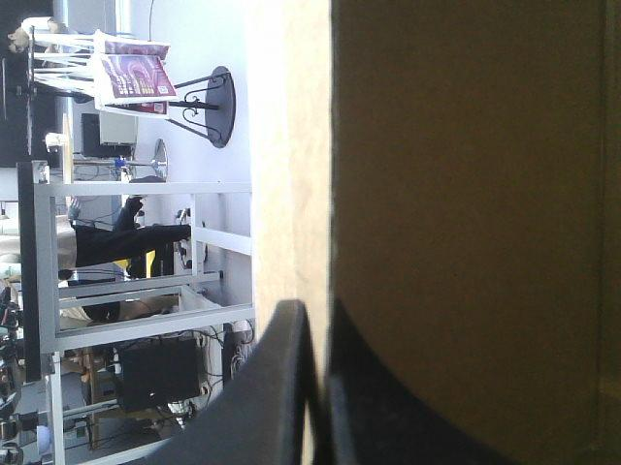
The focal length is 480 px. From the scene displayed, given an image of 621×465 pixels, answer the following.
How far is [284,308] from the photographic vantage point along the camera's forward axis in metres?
0.110

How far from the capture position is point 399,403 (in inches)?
2.86

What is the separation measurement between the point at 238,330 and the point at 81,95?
1.356 metres

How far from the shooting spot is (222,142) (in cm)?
242.6

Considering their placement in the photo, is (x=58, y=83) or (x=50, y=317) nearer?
(x=50, y=317)

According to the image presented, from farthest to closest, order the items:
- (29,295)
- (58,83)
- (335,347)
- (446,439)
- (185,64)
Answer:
(185,64)
(58,83)
(29,295)
(335,347)
(446,439)

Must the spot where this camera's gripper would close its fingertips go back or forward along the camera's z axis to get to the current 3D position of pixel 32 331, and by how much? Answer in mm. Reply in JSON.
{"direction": "forward", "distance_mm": 1325}

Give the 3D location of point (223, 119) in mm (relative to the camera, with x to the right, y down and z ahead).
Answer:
(-419, -451, 2427)

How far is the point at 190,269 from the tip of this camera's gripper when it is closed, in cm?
287.2

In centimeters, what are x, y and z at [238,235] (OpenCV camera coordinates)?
(-31.0, 12.4, 217.3)

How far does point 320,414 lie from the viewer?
0.092 meters

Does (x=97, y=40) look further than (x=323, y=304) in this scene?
Yes

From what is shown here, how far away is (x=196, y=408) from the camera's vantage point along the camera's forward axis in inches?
108.58

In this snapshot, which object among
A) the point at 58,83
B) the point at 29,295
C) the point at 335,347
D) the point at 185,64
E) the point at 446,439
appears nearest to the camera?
the point at 446,439

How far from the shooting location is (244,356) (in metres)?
2.375

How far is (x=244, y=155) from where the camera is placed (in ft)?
7.321

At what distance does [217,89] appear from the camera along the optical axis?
2.485m

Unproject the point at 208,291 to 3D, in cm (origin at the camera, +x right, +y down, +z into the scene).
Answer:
(-56.7, 47.7, 276.9)

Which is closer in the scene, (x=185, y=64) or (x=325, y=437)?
(x=325, y=437)

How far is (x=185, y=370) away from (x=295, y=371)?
258.2 cm

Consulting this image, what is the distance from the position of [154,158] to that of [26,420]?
188.9 cm

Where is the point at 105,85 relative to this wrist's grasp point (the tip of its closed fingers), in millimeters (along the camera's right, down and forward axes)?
(-875, -567, 1980)

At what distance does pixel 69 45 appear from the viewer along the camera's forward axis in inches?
85.07

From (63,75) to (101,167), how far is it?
158.5 centimetres

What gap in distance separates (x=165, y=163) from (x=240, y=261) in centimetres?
134.6

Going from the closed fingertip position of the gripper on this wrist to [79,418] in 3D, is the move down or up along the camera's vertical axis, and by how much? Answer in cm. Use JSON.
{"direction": "down", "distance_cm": 127.3}

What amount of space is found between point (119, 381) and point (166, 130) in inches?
68.51
